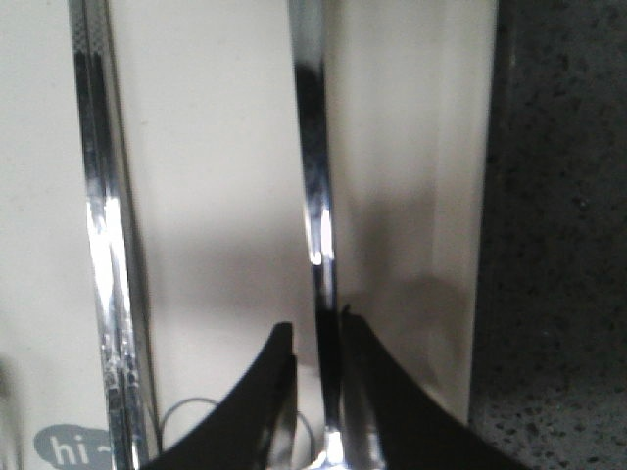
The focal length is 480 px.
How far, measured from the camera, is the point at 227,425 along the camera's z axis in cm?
7.2

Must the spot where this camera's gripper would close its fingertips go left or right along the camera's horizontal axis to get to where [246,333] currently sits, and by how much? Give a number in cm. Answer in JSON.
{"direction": "left", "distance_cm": 2.1}

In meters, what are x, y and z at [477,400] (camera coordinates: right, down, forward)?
(0.045, 0.048, 0.132)

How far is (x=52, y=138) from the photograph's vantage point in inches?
5.11

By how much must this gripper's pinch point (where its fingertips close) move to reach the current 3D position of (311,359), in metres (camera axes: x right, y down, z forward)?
(-0.003, 0.006, 0.018)

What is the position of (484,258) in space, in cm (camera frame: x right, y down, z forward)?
(4.4, 0.9, 12.3)

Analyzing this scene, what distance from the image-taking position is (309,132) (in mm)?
116

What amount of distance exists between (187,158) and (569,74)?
94 mm

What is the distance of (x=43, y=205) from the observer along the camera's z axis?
5.29 inches

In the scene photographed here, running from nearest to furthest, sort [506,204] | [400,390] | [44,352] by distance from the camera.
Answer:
[400,390], [506,204], [44,352]

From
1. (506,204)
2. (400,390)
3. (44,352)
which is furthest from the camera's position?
(44,352)

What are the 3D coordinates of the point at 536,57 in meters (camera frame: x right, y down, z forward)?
(0.052, -0.038, 0.112)

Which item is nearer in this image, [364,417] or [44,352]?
[364,417]

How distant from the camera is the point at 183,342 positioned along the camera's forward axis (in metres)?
0.14

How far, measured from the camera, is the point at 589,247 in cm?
12.0

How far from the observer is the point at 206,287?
134 millimetres

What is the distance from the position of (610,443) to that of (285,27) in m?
0.14

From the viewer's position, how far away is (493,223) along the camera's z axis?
0.12 metres

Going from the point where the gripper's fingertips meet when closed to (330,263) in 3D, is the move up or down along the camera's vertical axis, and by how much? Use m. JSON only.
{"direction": "up", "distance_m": 0.021}

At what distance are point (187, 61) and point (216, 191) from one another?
0.109 feet

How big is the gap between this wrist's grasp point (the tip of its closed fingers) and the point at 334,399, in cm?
2.0

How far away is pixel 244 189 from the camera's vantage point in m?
0.13

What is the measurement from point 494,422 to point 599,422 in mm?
27

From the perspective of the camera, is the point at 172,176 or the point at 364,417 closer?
the point at 364,417

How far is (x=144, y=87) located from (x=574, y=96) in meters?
0.10

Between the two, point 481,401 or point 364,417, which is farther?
point 481,401

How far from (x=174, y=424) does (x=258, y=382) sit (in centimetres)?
7.5
